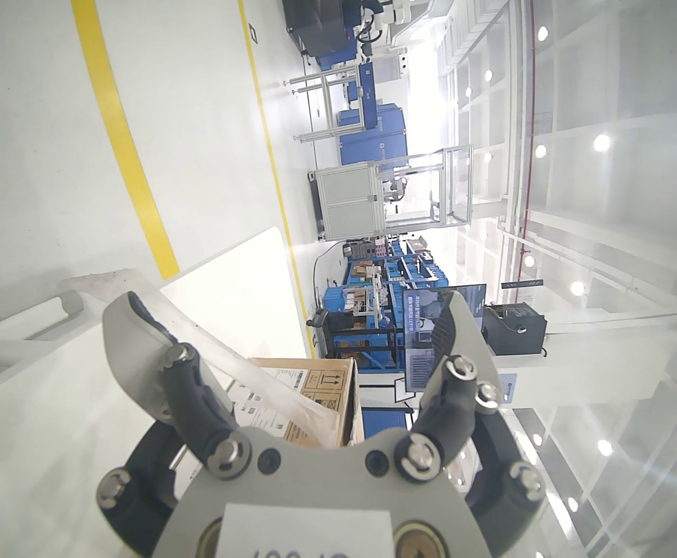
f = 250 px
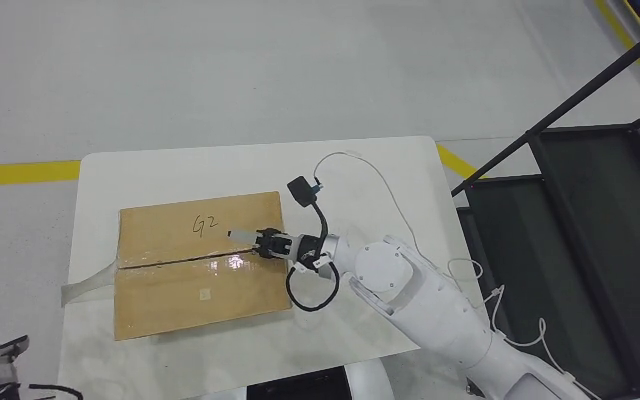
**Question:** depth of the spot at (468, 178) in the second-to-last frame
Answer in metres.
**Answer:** 3.08 metres

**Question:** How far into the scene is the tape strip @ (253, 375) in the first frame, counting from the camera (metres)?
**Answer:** 0.22 metres

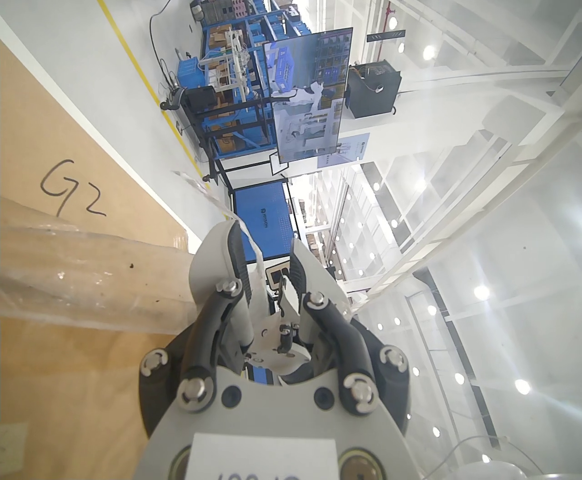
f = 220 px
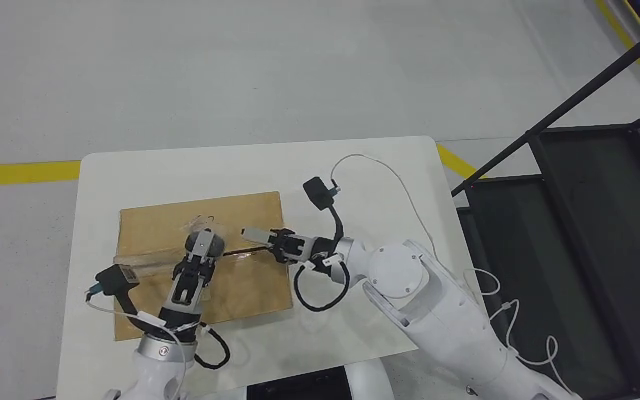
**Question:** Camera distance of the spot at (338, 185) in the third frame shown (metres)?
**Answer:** 6.61 metres

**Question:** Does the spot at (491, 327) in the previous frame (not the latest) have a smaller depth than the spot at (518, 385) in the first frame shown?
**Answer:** Nope

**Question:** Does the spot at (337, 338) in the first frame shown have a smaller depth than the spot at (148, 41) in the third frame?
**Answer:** Nope

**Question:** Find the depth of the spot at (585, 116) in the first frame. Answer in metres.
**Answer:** 4.28 metres

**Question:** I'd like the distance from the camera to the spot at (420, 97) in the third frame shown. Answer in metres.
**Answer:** 3.37 metres

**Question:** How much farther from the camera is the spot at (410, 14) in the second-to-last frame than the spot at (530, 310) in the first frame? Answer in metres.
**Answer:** 1.32 metres

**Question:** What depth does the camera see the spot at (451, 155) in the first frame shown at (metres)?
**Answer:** 3.18 metres

